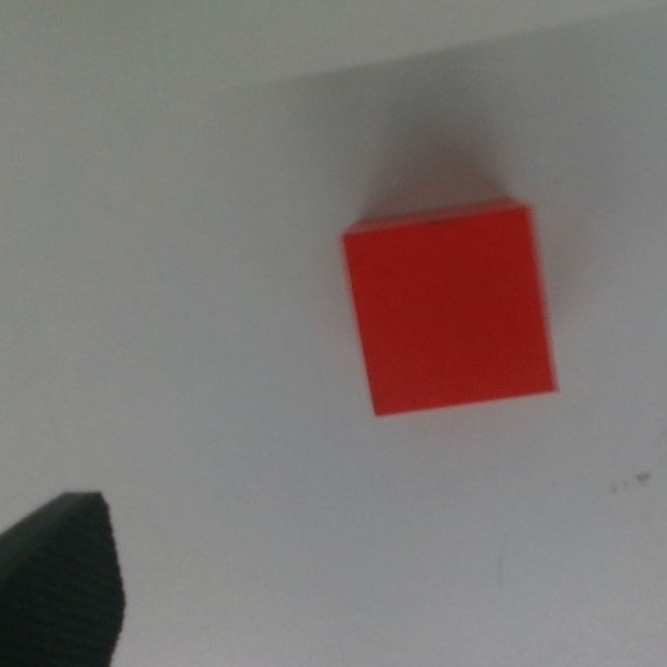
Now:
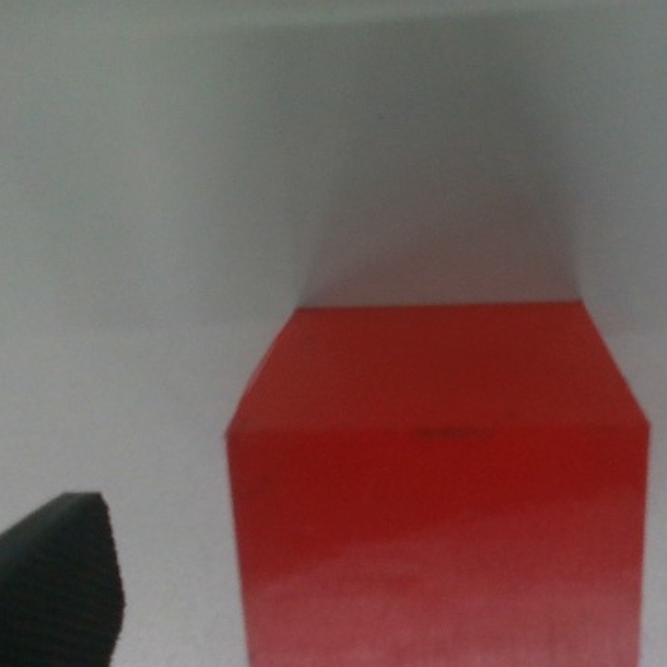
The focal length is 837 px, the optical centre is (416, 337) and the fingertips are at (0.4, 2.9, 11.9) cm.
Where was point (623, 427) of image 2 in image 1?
[517, 210]
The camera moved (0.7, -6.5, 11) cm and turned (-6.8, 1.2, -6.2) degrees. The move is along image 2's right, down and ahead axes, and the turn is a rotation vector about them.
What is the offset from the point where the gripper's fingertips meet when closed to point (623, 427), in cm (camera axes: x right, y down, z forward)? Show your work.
In image 1: (517, 210)
Lens distortion: small
With the camera's turn undone = (517, 210) rotated by (6.8, -1.2, 6.2) degrees = (520, 118)
Parallax in y = 118 - 427 = -309 px
Pixels from centre = 118 - 337 = -219 px
Depth = (focal length * move down - pixels from centre * move ahead) / parallax = (837 * (-6.5) - (-219) * 11) / (-309) = (-5440.5 - (-2409)) / (-309) = -3031.5 / (-309) = 9.8 cm
Right of the camera = (x - centre x) * depth / focal length = (623 - 416) * 9.8 / 837 = 2.4 cm
Down from the camera = (y - centre y) * depth / focal length = (427 - 337) * 9.8 / 837 = 1.1 cm
From the fingertips = (right, down, depth) - fingertips = (2.4, 1.1, 9.8) - (0.4, 2.9, 11.9) = (2.0, -1.8, -2.1) cm
Would the fingertips close on that exact spot? no
